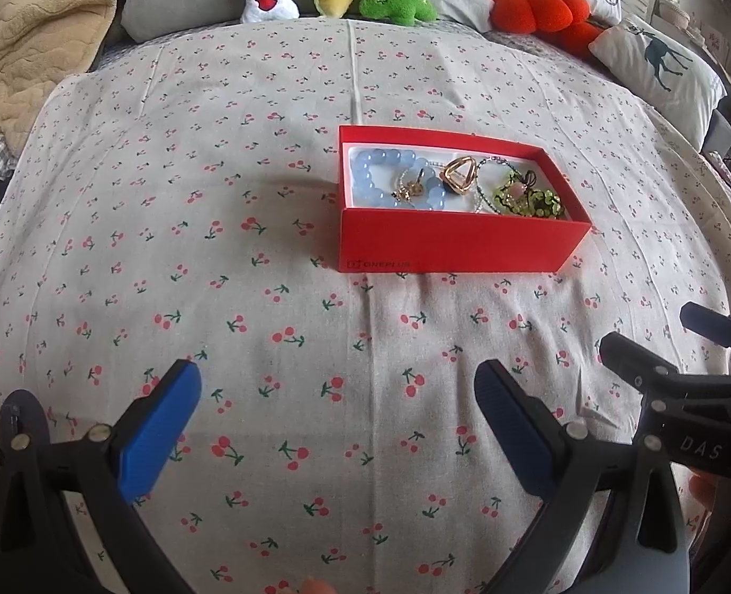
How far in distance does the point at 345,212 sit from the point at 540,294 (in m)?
0.158

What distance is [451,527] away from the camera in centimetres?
13.5

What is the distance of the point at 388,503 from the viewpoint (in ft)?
0.466

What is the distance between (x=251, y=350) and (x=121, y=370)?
3.55 inches

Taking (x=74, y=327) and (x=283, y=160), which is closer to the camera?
(x=74, y=327)

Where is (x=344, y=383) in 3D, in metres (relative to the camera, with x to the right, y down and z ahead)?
(-0.011, 0.048, 0.177)

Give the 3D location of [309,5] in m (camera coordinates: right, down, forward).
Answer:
(-0.094, -0.563, 0.436)

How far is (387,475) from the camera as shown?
0.150 metres

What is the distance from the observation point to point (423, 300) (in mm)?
212

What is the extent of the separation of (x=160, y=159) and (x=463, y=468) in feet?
1.176

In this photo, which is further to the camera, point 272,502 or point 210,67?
point 210,67

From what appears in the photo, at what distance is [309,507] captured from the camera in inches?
5.42

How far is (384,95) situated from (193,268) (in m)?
0.286

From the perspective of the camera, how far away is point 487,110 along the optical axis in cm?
34.1

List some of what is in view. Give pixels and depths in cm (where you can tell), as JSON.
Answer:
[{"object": "blue bead bracelet", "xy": [376, 171]}, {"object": "red box", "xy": [455, 242], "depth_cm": 19.4}]

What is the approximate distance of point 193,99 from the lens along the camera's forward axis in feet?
0.989

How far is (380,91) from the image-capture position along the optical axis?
1.089 feet

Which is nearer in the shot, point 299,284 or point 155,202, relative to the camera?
point 299,284
